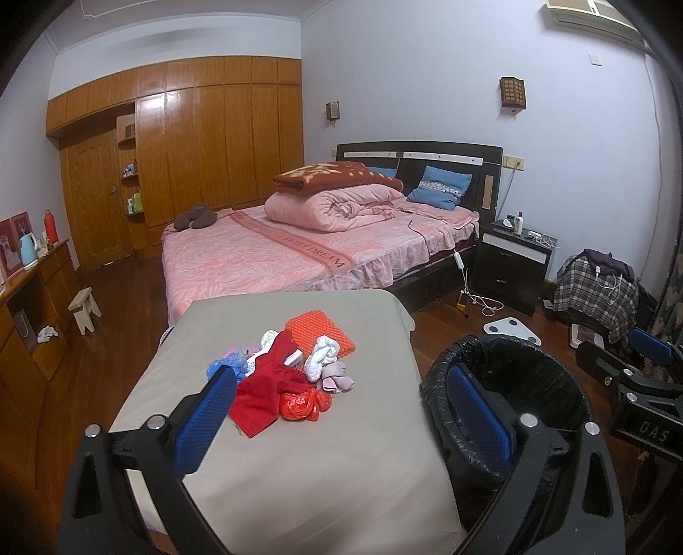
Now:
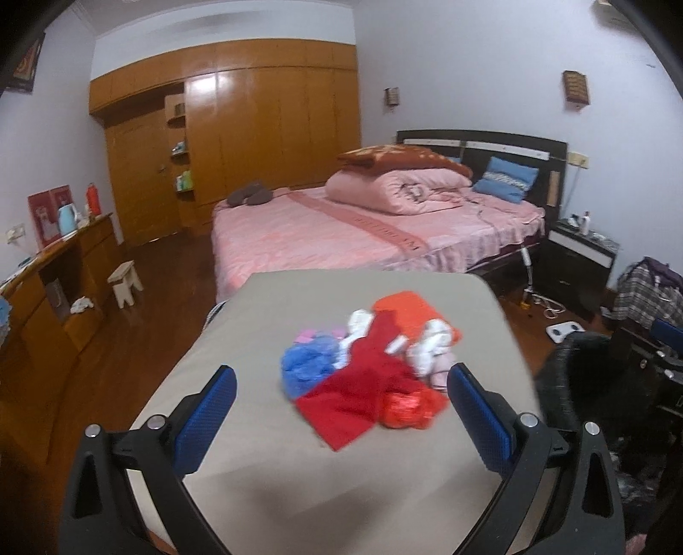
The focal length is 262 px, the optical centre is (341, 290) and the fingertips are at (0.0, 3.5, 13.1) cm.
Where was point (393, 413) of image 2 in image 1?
[287, 408]
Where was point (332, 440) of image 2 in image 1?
[247, 430]
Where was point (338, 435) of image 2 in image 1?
[251, 426]
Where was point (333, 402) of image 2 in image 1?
[245, 402]
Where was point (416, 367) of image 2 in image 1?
[308, 374]
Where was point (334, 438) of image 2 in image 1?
[248, 428]
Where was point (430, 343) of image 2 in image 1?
[318, 355]
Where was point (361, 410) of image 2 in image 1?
[264, 406]
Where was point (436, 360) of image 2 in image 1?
[324, 368]
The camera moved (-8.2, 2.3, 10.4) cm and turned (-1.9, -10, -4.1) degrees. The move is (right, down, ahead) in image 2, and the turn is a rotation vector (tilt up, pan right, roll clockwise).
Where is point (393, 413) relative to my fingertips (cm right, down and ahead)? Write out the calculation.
Match in image 1: (287, 408)
Lens distortion: too large to triangulate
Depth by eye ≈ 24.9 cm
Right of the camera ≈ 5.4 cm
Down from the camera ≈ 12.8 cm
Offset = (right, down, depth) - fingertips = (5.4, 12.8, 24.9) - (0.0, 3.5, 13.1) = (5.4, 9.3, 11.8) cm
Between the fingers? no
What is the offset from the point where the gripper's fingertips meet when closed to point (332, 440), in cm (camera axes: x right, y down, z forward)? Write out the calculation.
Match in image 1: (247, 430)
Lens distortion: too large to triangulate
Depth by eye ≈ 24.5 cm
Right of the camera ≈ -1.0 cm
Down from the camera ≈ 15.9 cm
Offset = (right, down, depth) - fingertips = (-1.0, 15.9, 24.5) - (0.0, 3.5, 13.1) = (-1.0, 12.4, 11.4) cm
Between the fingers? no
